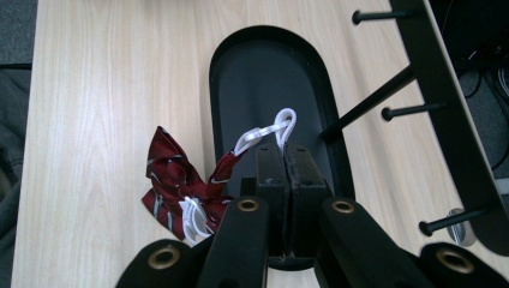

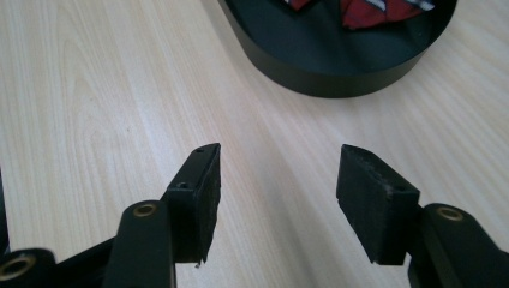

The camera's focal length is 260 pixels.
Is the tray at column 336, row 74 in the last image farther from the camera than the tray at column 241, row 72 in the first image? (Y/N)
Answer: N
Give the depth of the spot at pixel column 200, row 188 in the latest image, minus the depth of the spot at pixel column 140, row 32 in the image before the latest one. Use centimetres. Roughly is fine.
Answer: -26 centimetres
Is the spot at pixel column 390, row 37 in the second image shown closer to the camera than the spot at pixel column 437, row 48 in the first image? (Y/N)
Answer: N
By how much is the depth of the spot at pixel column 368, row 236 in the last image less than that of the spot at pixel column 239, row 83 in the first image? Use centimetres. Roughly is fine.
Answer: 26 centimetres
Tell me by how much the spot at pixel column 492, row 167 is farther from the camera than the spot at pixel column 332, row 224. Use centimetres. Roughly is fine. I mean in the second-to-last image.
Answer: 121 centimetres
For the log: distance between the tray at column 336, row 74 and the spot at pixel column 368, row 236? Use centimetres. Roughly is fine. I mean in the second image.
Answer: 11 centimetres
